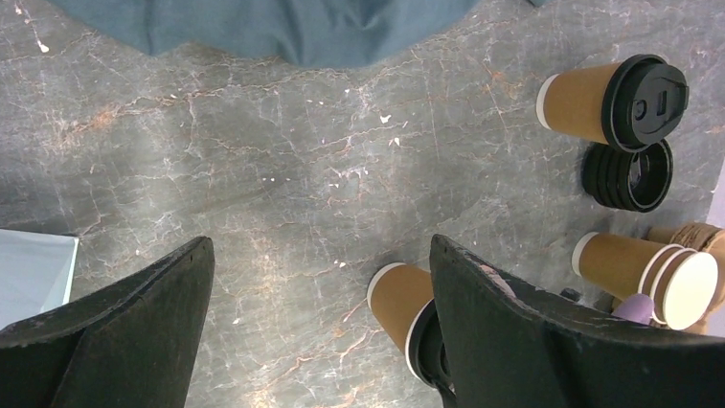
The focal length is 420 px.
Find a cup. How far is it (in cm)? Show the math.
Location: (613, 103)
Opposite edges: (604, 65), (624, 151)
Apparent size = sqrt((624 - 604)^2 + (151 - 65)^2) = 88 px
True size: about 8.2 cm
Distance = focal length * true size / apparent size = 420 * 8.2 / 88 = 39.1 cm
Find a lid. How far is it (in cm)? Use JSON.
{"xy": [647, 89], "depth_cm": 35.9}
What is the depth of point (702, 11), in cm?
52.3
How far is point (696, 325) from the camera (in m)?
0.541
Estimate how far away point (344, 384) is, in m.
0.434
